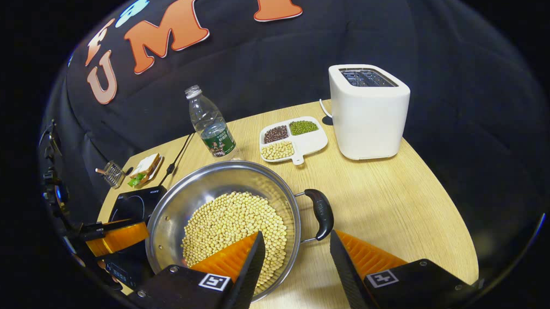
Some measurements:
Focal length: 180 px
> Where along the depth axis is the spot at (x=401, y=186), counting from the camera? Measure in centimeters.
22.7
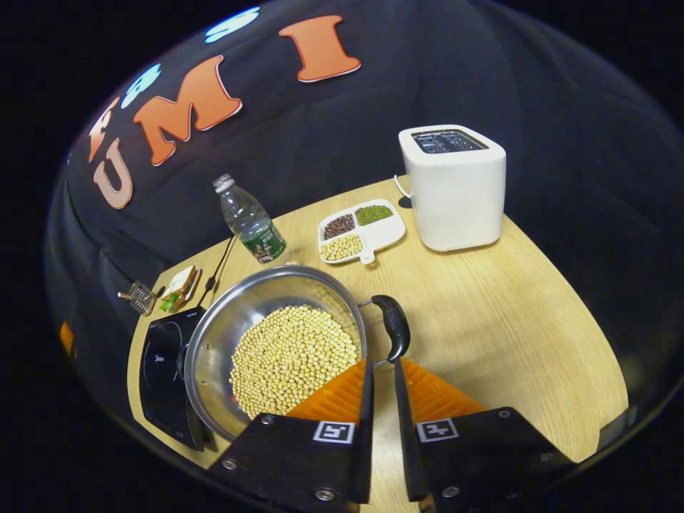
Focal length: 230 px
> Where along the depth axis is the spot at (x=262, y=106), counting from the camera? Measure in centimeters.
42.2
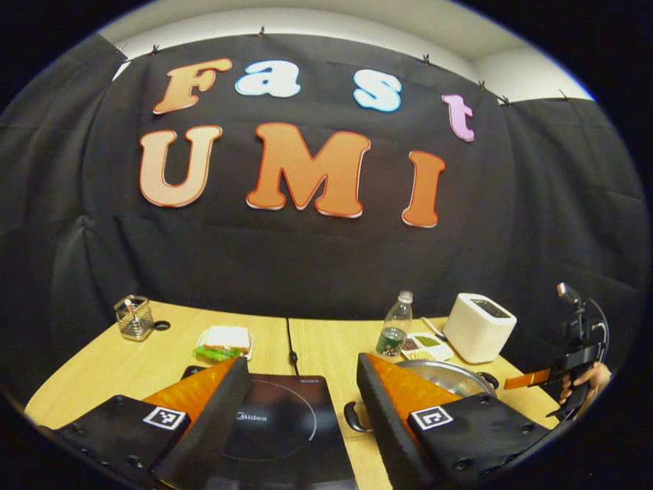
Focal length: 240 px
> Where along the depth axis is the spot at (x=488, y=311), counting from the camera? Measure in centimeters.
51.8
